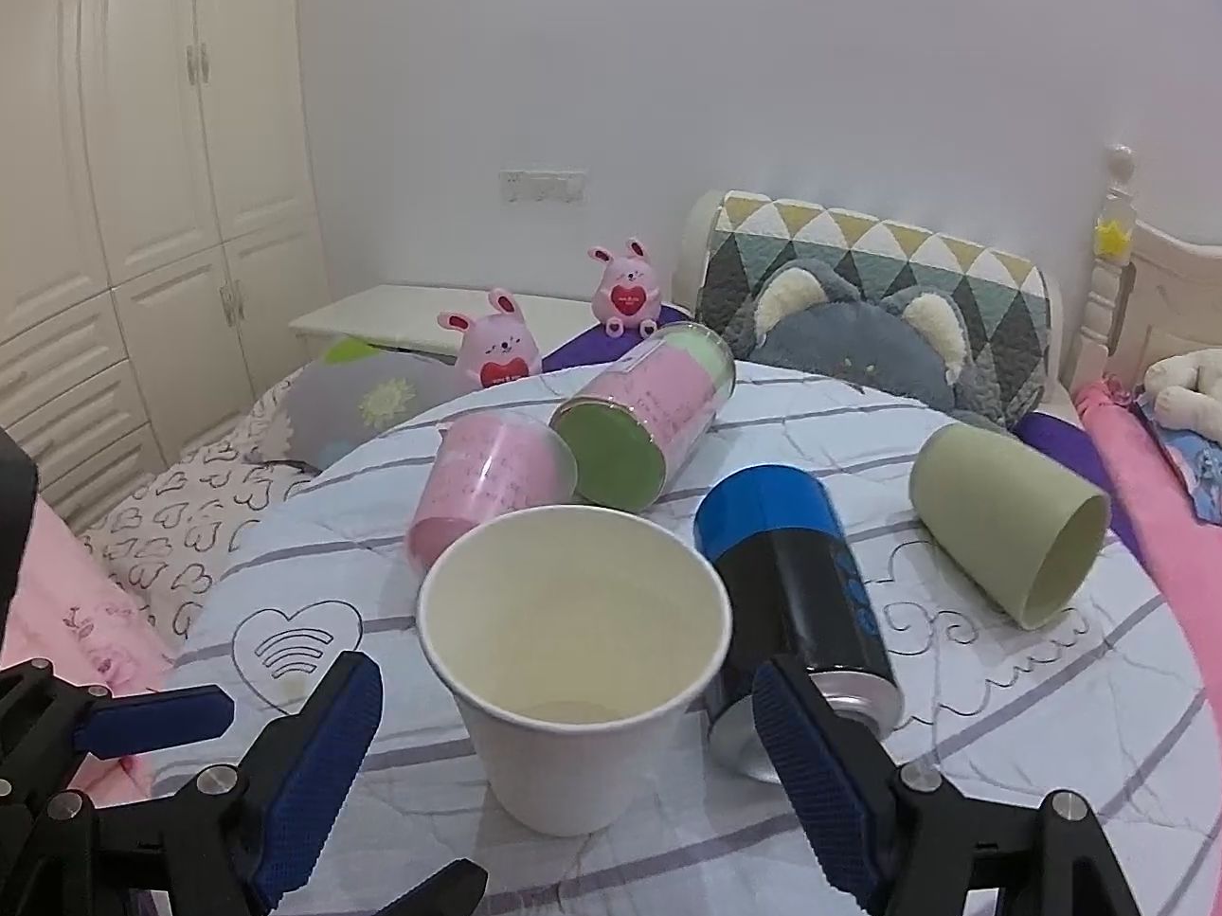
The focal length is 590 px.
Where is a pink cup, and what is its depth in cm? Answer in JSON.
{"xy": [494, 462], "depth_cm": 24.9}
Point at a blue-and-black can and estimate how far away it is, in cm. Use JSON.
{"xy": [767, 526], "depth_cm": 20.3}
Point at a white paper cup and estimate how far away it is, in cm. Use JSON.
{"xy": [573, 633], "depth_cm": 17.4}
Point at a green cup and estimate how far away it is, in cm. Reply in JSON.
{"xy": [1026, 526], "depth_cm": 20.2}
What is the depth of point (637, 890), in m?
0.151
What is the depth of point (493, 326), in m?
0.656
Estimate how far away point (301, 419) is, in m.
1.172
